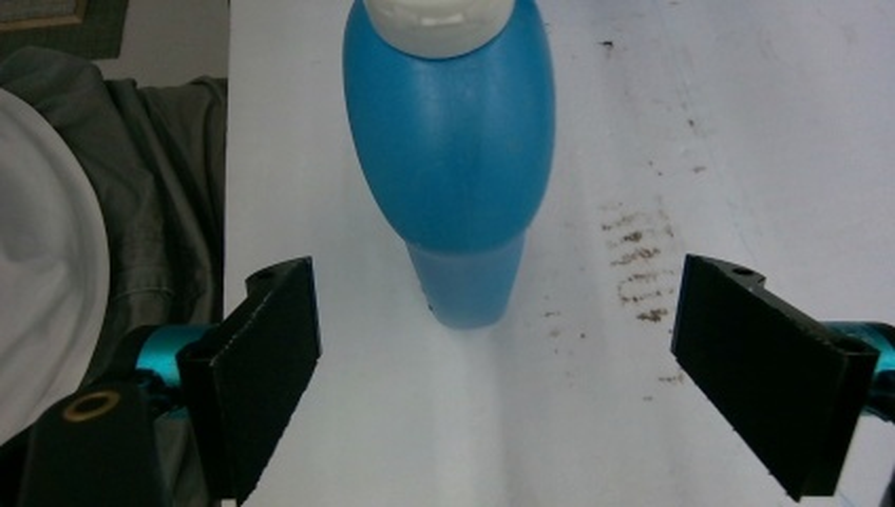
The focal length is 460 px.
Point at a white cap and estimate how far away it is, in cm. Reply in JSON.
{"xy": [435, 28], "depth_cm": 8.9}
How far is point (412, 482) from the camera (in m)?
0.23
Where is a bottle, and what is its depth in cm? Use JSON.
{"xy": [446, 58], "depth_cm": 9.5}
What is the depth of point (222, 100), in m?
0.37
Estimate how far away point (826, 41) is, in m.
0.29
